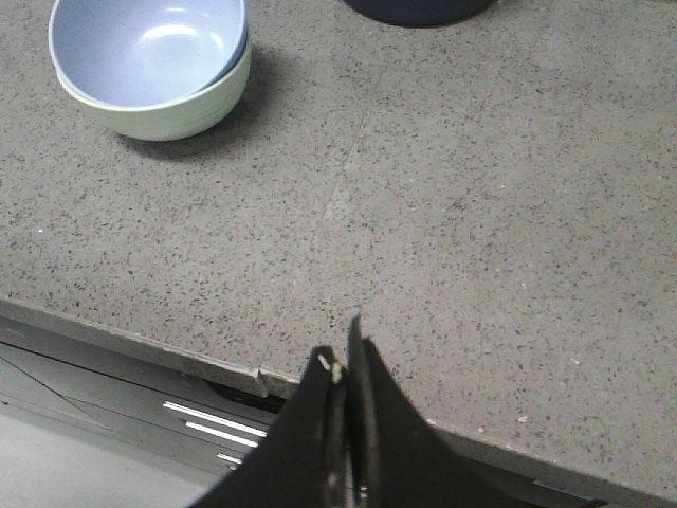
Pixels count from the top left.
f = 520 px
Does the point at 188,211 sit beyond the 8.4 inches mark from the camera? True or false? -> true
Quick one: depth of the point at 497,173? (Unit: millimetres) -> 355 millimetres
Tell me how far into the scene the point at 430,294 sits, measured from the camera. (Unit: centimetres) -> 30.6 centimetres
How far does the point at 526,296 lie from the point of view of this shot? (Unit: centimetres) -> 30.2 centimetres
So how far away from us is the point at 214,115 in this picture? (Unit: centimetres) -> 35.7 centimetres
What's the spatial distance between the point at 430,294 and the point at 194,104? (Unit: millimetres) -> 192 millimetres
